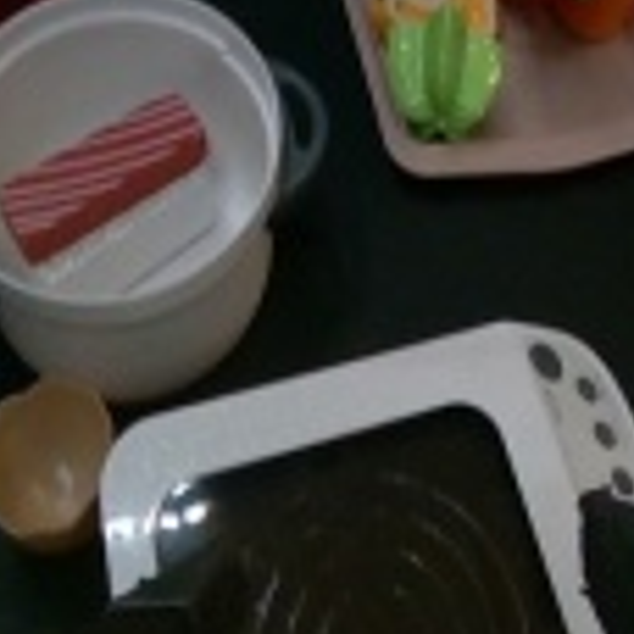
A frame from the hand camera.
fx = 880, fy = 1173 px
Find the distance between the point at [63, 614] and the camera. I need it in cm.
Around 28.9 cm.

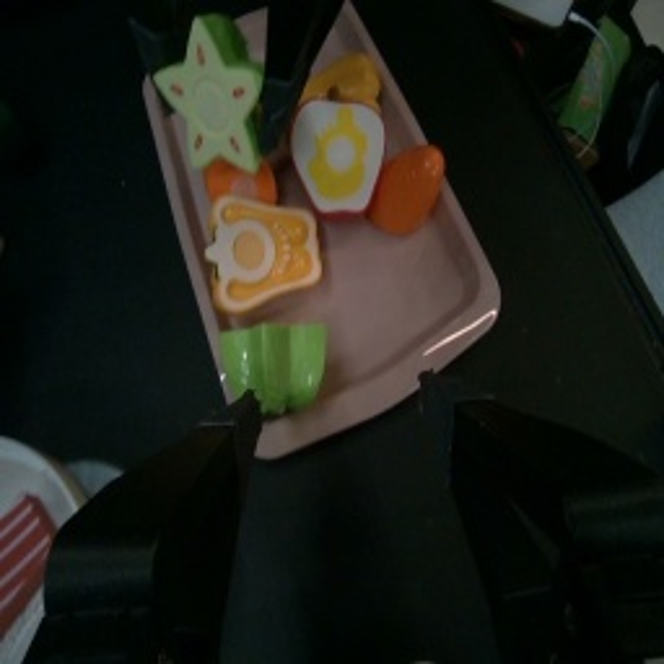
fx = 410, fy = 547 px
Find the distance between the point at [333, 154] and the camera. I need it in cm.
Around 22.2 cm.

